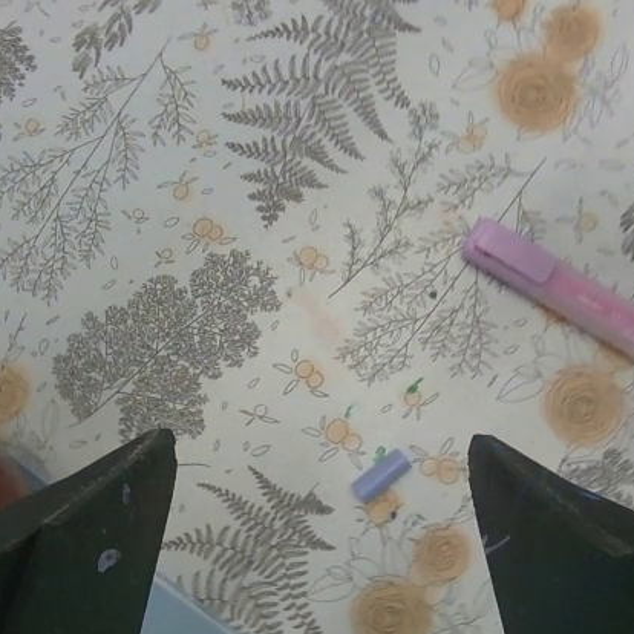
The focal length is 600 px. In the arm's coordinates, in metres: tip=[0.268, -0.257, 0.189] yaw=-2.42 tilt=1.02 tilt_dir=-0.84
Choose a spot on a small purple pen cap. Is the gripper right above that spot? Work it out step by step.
Small purple pen cap: pixel (391, 467)
Where the gripper would land: (329, 453)
Error right in the picture ≈ 0.032 m
Error up in the picture ≈ -0.008 m
Picture right, in the arm's axes = (cos(yaw), sin(yaw)) = (cos(-2.42), sin(-2.42)) = (-0.751, -0.661)
Picture up, in the arm's axes = (-sin(yaw), cos(yaw)) = (0.661, -0.751)
Move = error right · picture right + error up · picture up = 0.032 · (-0.751, -0.661) + (-0.008) · (0.661, -0.751) = (-0.029, -0.015) m
Goal = tip + move = (0.268, -0.257) + (-0.029, -0.015) = (0.239, -0.272) m
Length of the move = √((-0.029)² + (-0.015)²) = 0.033 m
Lined up (within 0.02 m)? 0.033 ≥ 0.02, so no
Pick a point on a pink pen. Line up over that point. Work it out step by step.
Pink pen: pixel (500, 251)
Where the gripper would land: (329, 453)
Error right in the picture ≈ 0.085 m
Error up in the picture ≈ 0.100 m
Picture right, in the arm's axes = (cos(yaw), sin(yaw)) = (cos(-2.42), sin(-2.42)) = (-0.751, -0.661)
Picture up, in the arm's axes = (-sin(yaw), cos(yaw)) = (0.661, -0.751)
Move = error right · picture right + error up · picture up = 0.085 · (-0.751, -0.661) + 0.100 · (0.661, -0.751) = (0.002, -0.131) m
Goal = tip + move = (0.268, -0.257) + (0.002, -0.131) = (0.270, -0.388) m
Length of the move = √(0.002² + (-0.131)²) = 0.131 m
Lined up already (within 0.02 m)? 0.131 ≥ 0.02, so no
